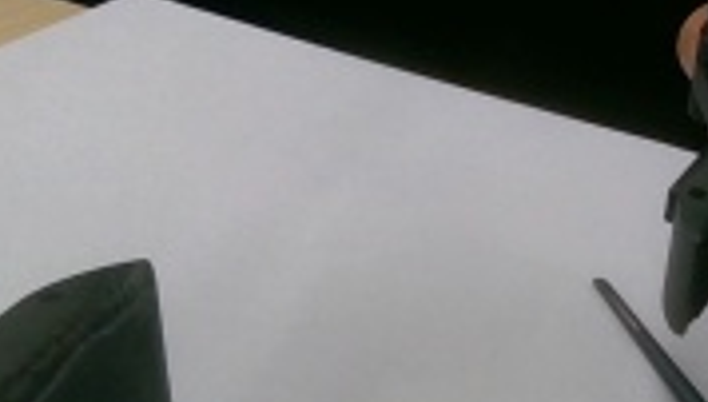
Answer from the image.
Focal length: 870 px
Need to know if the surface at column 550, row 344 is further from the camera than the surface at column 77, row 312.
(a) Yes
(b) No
a
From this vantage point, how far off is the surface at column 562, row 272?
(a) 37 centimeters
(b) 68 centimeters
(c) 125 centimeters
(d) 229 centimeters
a
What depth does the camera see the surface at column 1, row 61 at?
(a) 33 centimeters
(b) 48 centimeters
b
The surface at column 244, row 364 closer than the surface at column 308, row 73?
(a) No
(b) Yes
b
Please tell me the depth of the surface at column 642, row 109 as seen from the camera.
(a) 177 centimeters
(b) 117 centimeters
b
